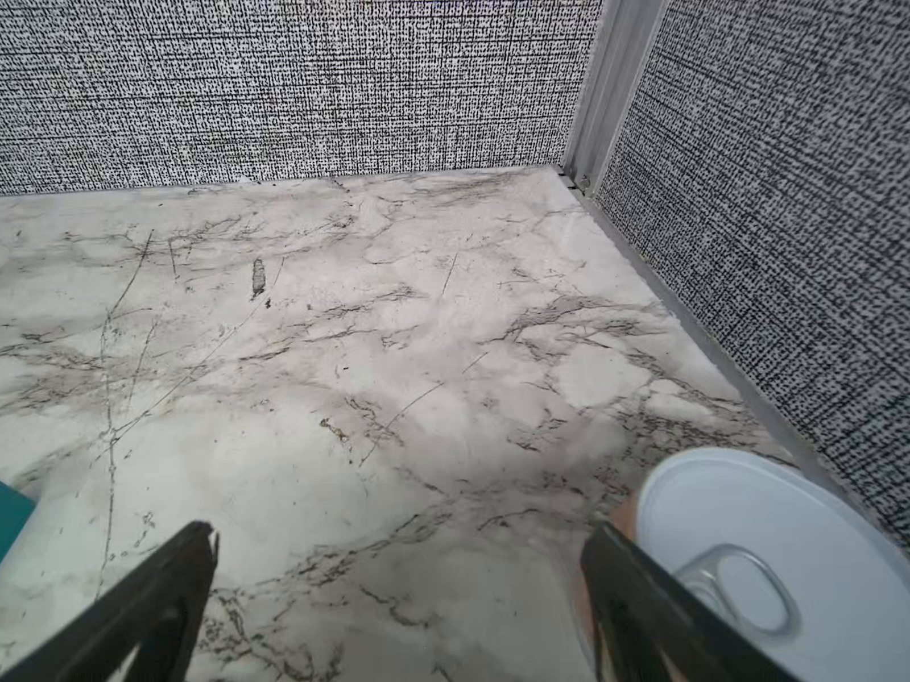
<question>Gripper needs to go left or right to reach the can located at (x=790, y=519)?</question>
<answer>right</answer>
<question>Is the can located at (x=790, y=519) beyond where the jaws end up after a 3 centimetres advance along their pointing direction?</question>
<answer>no</answer>
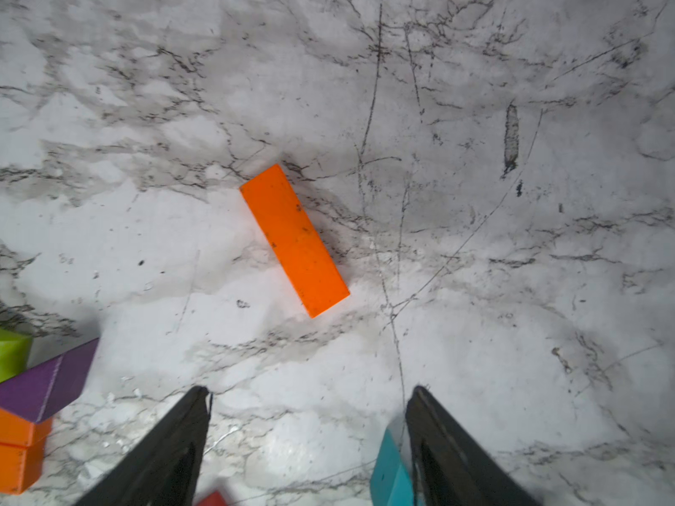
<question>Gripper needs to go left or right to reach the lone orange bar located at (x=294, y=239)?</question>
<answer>left</answer>
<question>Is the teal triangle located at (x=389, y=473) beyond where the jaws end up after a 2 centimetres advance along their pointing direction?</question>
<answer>yes</answer>
